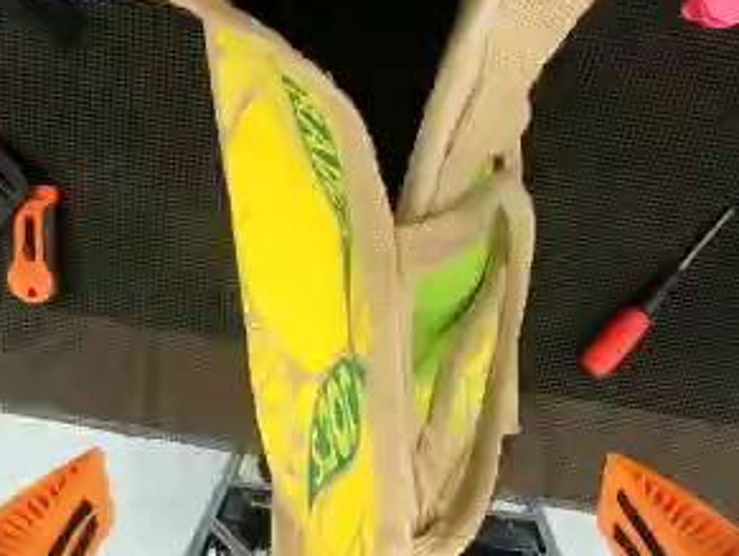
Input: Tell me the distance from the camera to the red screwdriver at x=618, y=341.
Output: 52.0cm
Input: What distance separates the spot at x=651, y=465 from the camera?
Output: 57.9cm
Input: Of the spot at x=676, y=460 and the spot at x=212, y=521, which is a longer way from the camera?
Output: the spot at x=212, y=521
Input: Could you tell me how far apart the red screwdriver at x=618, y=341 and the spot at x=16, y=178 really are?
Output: 52.4cm
